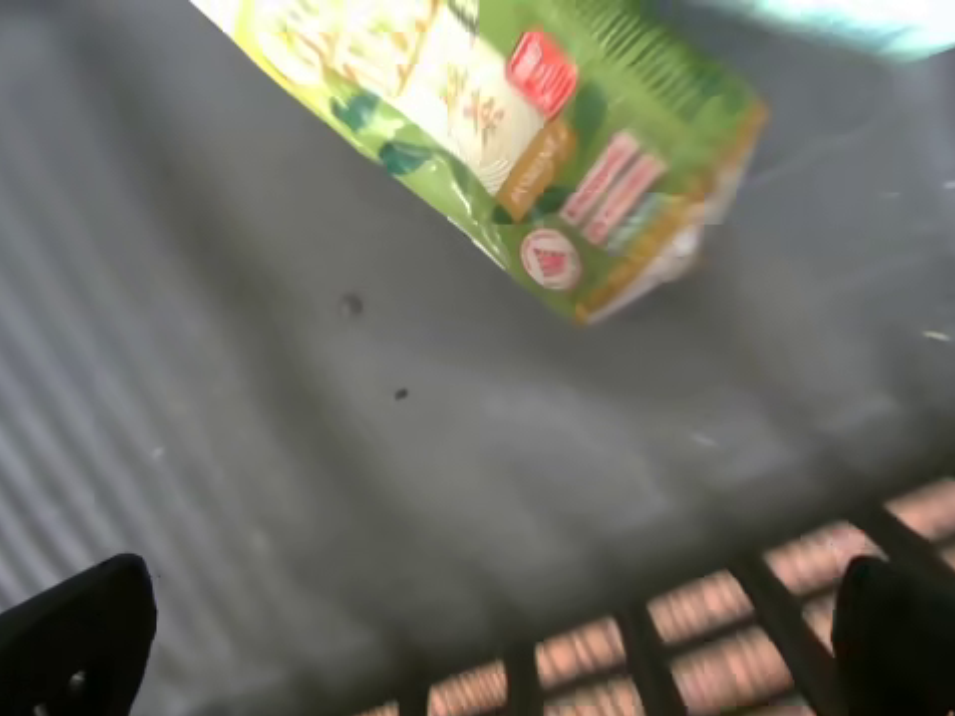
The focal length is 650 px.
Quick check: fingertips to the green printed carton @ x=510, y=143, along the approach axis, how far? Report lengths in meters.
In the pointing direction, the distance still to close between the jaws and the green printed carton @ x=510, y=143 is 0.079 metres.
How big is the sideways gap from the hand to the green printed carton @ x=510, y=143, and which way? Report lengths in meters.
The left/right gap between the gripper fingers and the green printed carton @ x=510, y=143 measures 0.007 metres right.
